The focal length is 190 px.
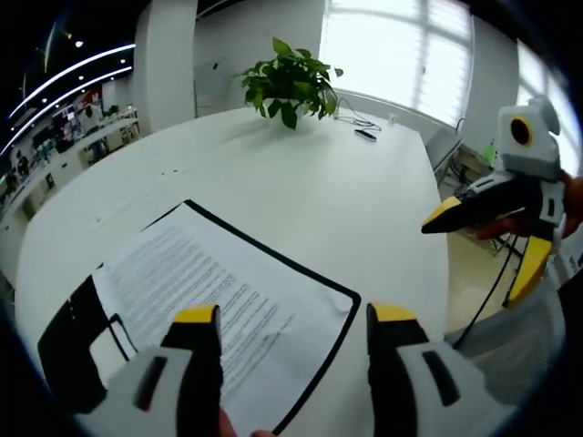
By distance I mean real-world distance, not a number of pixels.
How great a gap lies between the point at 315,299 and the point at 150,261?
0.21 meters

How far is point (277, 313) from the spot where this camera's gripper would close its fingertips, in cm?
6.6

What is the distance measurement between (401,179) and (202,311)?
518mm

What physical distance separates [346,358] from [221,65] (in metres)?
3.38

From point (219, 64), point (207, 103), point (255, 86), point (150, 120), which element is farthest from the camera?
point (207, 103)

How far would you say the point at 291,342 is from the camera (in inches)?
5.77

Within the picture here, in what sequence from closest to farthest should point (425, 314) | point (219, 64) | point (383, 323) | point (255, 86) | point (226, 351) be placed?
point (383, 323) → point (226, 351) → point (425, 314) → point (255, 86) → point (219, 64)

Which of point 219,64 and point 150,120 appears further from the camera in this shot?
point 219,64

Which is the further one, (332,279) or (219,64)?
(219,64)

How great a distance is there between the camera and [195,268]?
0.20m

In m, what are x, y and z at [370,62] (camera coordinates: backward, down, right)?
(-1.469, -1.725, 0.846)

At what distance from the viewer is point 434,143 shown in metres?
0.75

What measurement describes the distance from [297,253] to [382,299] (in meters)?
0.12

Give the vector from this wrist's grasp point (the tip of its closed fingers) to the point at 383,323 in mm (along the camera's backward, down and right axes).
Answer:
(41, -7, 40)

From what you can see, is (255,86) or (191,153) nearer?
(191,153)

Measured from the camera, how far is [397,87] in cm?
151.0

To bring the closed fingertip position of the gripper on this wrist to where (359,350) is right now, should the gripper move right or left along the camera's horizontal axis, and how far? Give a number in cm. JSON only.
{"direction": "right", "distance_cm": 6.2}

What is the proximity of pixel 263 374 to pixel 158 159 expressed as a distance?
1.947 ft

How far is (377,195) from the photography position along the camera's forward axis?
374mm

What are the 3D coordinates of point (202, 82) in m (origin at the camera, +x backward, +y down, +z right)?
(-2.364, -2.293, -1.540)

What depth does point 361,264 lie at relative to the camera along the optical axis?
23.7 cm

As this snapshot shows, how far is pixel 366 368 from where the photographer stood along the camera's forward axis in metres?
0.13

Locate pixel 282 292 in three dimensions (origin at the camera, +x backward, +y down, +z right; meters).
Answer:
(-0.188, 0.077, -0.011)

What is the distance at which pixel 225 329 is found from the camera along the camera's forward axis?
15.0cm

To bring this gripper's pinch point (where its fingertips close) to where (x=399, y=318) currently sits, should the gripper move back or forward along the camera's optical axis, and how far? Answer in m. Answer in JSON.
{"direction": "back", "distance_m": 0.039}

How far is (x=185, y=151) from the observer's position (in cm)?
49.2

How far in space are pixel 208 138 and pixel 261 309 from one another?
61.2 cm
